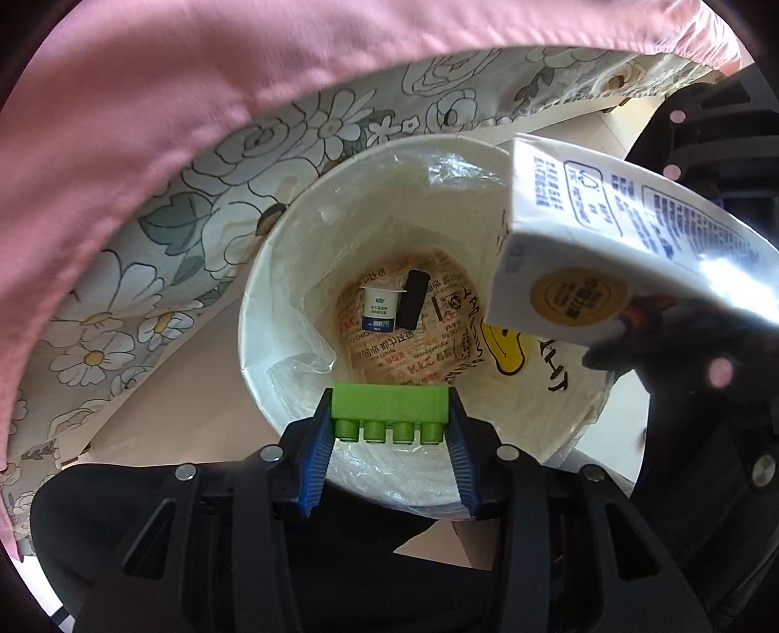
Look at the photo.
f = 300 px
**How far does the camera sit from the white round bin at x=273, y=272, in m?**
~0.176 metres

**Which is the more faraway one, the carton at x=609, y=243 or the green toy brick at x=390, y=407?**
the green toy brick

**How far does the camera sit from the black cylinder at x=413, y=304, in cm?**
~42.9 centimetres

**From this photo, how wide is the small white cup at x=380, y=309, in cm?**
~4.4 centimetres

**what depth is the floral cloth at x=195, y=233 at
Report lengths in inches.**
~4.4 inches

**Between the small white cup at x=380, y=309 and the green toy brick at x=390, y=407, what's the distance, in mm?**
~294 millimetres

